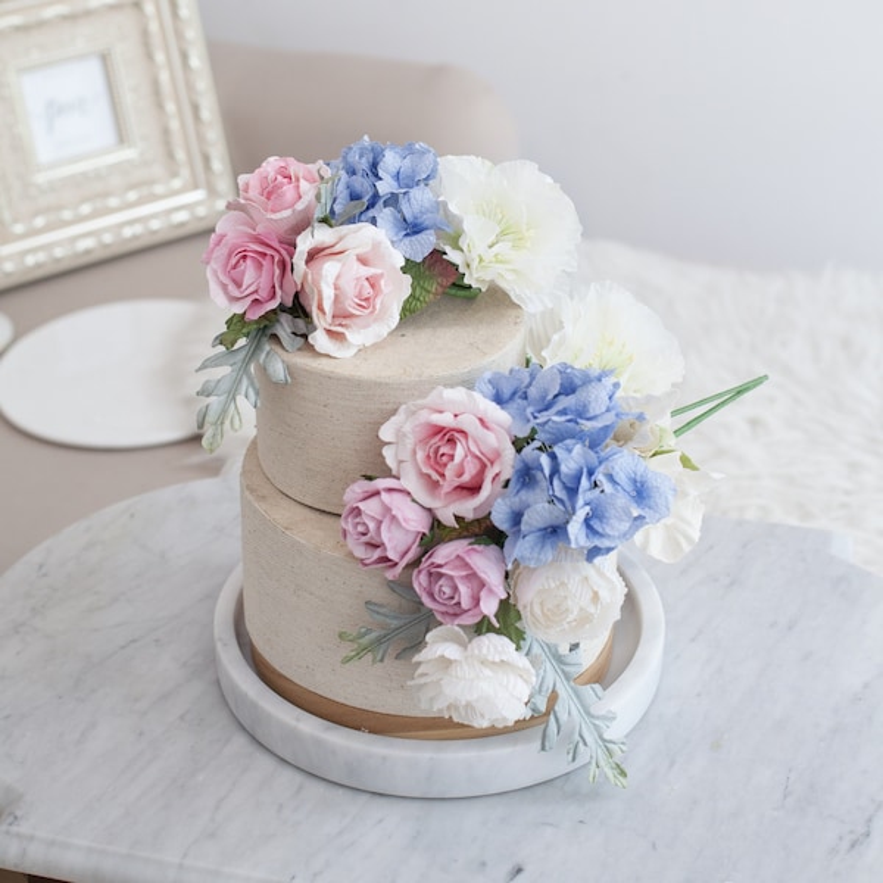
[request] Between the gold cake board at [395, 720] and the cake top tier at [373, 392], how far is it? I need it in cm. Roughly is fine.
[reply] It comes to 17 centimeters.
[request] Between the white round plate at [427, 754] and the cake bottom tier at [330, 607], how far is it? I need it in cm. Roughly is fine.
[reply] It comes to 8 centimeters.
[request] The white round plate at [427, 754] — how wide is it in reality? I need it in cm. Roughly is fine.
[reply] The white round plate at [427, 754]: about 20 centimeters.
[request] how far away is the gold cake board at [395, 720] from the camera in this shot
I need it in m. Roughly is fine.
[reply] I'd estimate 1.03 meters.
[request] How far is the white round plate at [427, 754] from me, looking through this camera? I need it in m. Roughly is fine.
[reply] Close to 1.01 meters.
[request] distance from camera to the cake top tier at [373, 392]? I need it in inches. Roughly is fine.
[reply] About 38 inches from the camera.
